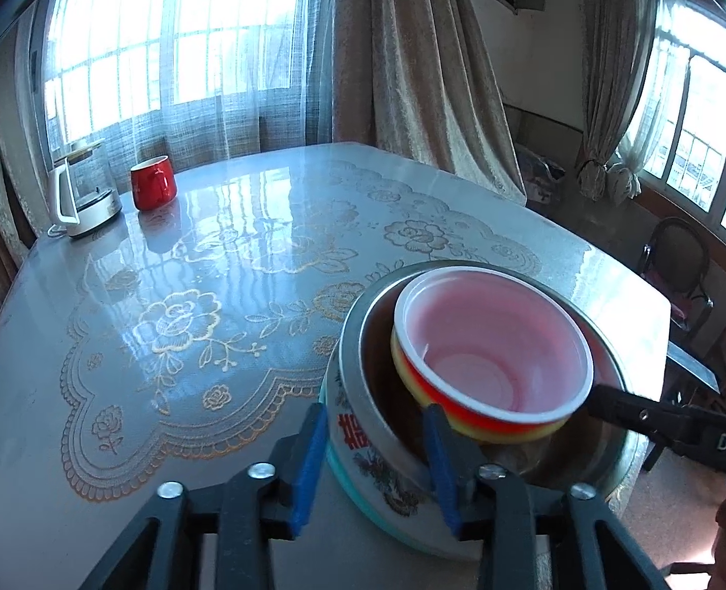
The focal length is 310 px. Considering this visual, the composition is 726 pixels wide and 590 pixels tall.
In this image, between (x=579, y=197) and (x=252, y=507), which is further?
(x=579, y=197)

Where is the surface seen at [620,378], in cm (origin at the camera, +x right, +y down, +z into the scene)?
(15.8, 4.6, 13.8)

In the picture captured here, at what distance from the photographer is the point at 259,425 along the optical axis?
0.603 feet

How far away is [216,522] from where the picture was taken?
58mm

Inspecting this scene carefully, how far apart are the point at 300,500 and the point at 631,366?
0.354 metres

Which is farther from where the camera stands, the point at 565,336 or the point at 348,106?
the point at 348,106

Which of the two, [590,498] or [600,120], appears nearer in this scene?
[590,498]

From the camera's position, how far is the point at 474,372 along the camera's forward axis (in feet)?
0.604

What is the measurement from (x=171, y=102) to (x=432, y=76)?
2.980ft

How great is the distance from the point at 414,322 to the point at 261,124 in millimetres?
1118

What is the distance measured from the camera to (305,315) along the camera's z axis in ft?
0.891

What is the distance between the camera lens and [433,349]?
188 millimetres

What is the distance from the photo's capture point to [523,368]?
0.579 ft

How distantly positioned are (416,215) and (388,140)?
0.730 meters

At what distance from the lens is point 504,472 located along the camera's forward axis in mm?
69

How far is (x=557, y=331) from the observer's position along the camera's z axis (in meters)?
0.166

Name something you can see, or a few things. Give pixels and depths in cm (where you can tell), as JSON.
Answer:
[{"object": "glass kettle", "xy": [85, 198]}, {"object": "chair", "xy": [677, 264]}, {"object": "steel bowl", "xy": [357, 360], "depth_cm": 14.2}, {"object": "red bowl", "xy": [494, 371], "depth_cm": 18.6}, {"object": "red mug", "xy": [153, 182], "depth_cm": 44.5}, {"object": "yellow bowl", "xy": [524, 432], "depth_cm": 11.3}]

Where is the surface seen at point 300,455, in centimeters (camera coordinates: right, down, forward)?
(-1.9, 4.6, 8.1)
